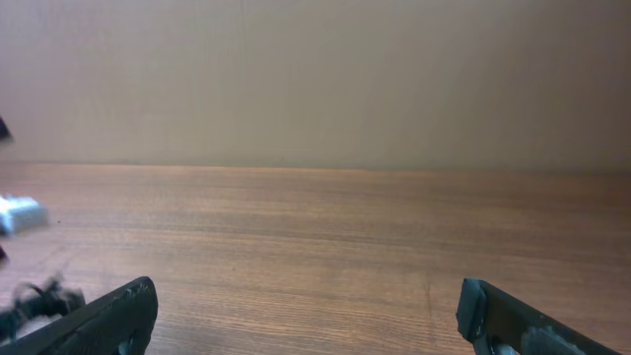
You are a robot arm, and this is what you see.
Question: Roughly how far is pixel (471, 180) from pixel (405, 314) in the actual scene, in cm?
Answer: Roughly 34.2 cm

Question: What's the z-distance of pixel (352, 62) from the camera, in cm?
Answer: Roughly 56.6 cm

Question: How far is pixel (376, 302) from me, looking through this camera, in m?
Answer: Roughly 0.329 m

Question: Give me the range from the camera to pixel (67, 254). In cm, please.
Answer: Roughly 42.2 cm

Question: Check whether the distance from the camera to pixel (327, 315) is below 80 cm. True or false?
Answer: True

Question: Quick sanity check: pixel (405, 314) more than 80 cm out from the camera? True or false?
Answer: False

